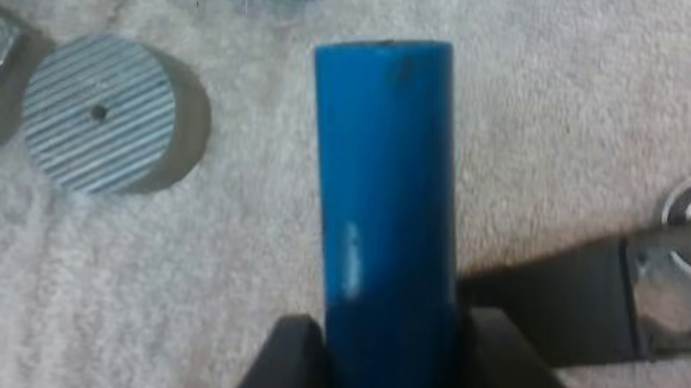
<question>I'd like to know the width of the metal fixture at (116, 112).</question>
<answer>Close to 55 millimeters.</answer>
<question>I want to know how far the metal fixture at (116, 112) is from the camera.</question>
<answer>About 254 millimeters.</answer>
